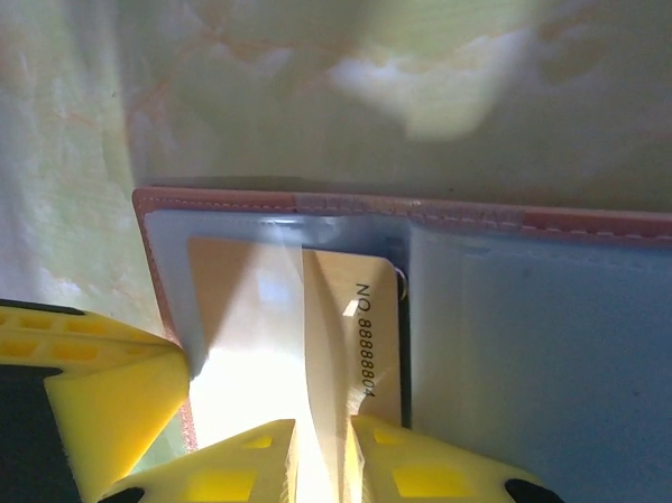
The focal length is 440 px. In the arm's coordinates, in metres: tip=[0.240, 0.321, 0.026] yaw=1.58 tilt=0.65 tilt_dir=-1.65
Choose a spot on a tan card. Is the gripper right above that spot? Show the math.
Tan card: at (347, 335)
Spot straight below the gripper: (339, 423)
Offset right in the image ≈ 0.002 m
Offset up in the image ≈ 0.023 m
Image right, in the arm's axes = (cos(yaw), sin(yaw)) = (cos(1.58), sin(1.58)) = (-0.009, 1.000)
Image up, in the arm's axes = (-sin(yaw), cos(yaw)) = (-1.000, -0.009)
Move = offset right · image right + offset up · image up = 0.002 · (-0.009, 1.000) + 0.023 · (-1.000, -0.009) = (-0.023, 0.002) m
New position = tip + move = (0.240, 0.321) + (-0.023, 0.002) = (0.217, 0.323) m
Length of the move = √((-0.023)² + 0.002²) = 0.023 m
Lined up (within 0.02 m)? 0.023 ≥ 0.02, so no
